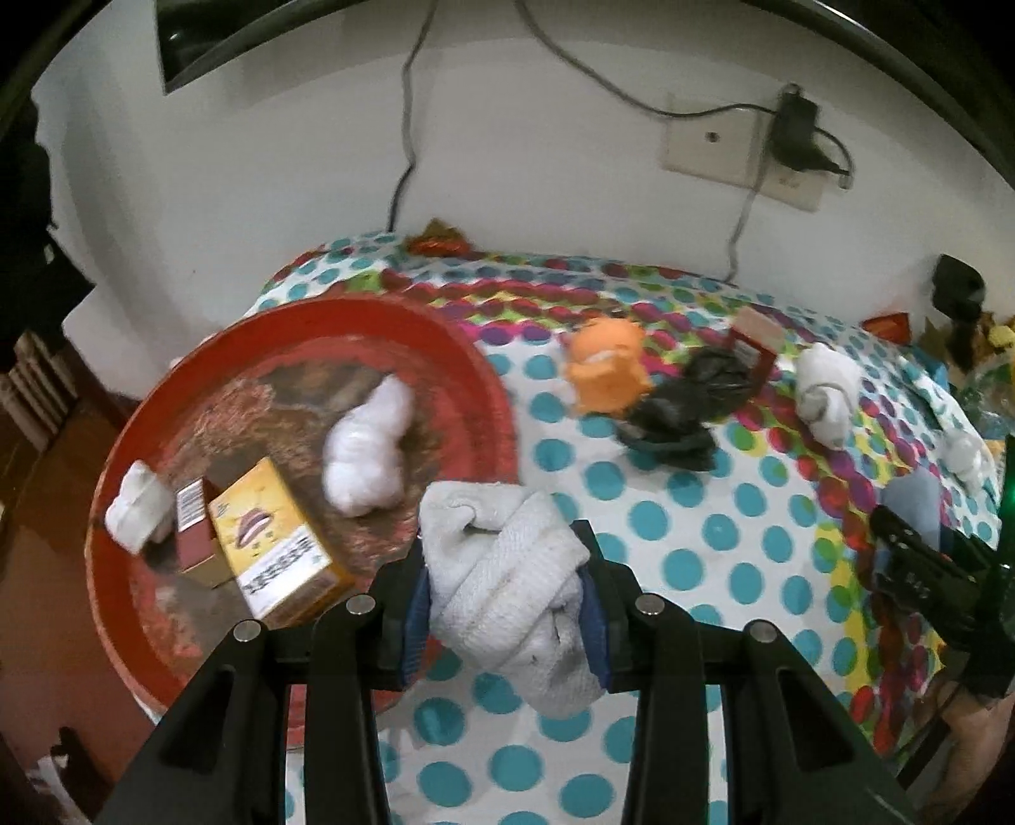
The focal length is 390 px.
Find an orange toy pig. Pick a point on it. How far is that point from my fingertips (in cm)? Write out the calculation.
Where the fingertips would meet: at (505, 532), depth ≈ 13.1 cm
Orange toy pig: at (608, 376), depth ≈ 21.8 cm
Forward = object depth − fingertip depth = 21.8 − 13.1 = 8.7 cm
Right of the fingertips ≈ 5.9 cm
Down from the fingertips ≈ -6.6 cm
Total distance = √(forward² + right² + down²) = √(8.7² + 5.9² + (-6.6)²) = 12.4 cm
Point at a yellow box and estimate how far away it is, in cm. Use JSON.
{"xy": [287, 577], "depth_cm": 15.4}
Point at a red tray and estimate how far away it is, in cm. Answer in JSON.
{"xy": [269, 385], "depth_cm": 28.1}
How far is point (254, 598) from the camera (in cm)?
14.6
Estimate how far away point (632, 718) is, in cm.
13.8
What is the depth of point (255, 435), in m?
0.249
